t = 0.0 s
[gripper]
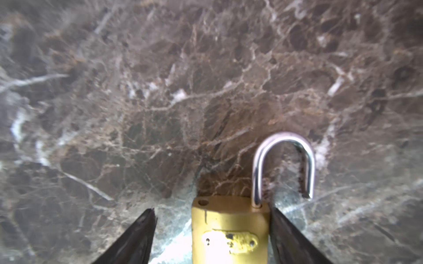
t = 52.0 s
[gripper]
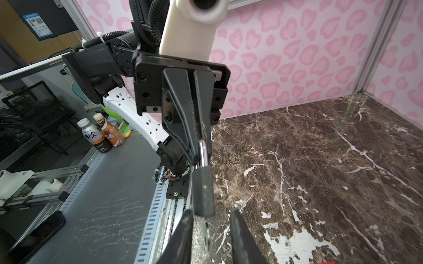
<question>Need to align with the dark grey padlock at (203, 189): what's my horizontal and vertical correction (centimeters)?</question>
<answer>Left 0.3 cm; up 1.7 cm</answer>
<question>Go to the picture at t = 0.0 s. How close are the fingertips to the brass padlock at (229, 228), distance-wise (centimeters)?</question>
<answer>1.7 cm</answer>
